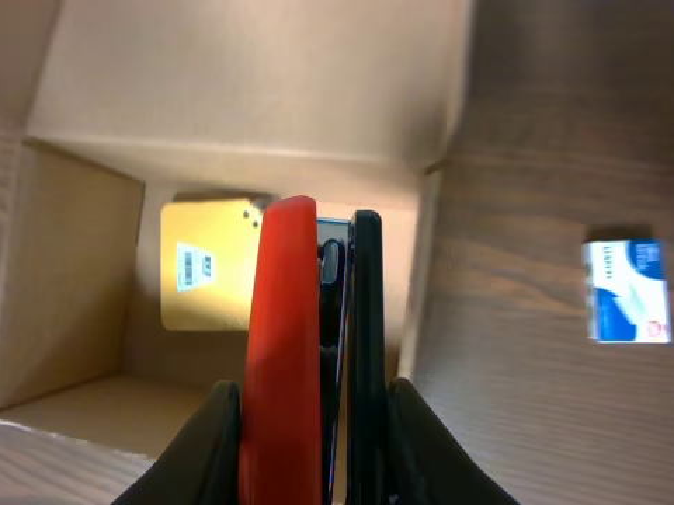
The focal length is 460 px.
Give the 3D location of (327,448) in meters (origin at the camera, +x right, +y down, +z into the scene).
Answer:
(-0.002, 0.034, 0.079)

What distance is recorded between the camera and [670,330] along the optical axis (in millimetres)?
248

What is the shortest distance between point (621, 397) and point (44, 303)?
307 mm

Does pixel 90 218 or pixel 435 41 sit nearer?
pixel 435 41

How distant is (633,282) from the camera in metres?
0.238

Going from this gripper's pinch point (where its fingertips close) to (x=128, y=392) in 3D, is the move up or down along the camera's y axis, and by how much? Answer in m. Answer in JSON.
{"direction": "down", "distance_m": 0.048}

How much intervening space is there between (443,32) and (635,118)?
0.475 feet

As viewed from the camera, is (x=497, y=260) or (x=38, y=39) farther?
(x=38, y=39)

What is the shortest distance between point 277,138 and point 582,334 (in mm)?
195

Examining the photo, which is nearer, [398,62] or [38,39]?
[398,62]

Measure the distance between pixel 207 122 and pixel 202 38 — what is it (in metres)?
0.041

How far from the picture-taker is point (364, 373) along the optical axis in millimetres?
82

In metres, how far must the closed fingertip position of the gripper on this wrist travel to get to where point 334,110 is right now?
0.126

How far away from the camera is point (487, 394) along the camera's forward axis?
0.261m

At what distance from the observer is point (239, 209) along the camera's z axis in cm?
27.3

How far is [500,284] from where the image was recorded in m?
0.263

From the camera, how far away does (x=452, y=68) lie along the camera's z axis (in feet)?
0.577

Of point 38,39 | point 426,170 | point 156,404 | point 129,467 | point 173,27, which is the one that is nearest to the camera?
point 426,170

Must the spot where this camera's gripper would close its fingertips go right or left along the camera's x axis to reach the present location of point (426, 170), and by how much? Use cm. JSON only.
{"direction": "right", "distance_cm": 4.1}

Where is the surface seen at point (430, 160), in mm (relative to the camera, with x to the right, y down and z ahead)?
(35, -35, 174)

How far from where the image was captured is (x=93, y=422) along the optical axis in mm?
209

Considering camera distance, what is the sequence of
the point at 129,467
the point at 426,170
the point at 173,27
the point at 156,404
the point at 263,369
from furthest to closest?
the point at 129,467, the point at 156,404, the point at 173,27, the point at 426,170, the point at 263,369

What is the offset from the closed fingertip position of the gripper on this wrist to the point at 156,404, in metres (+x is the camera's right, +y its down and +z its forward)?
(-0.093, 0.050, 0.151)

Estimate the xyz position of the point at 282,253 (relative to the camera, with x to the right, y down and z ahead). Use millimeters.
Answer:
(-10, 0, 87)

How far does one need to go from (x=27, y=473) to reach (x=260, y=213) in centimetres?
25.2

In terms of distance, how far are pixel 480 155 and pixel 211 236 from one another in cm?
16.7

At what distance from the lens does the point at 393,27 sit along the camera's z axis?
183 millimetres
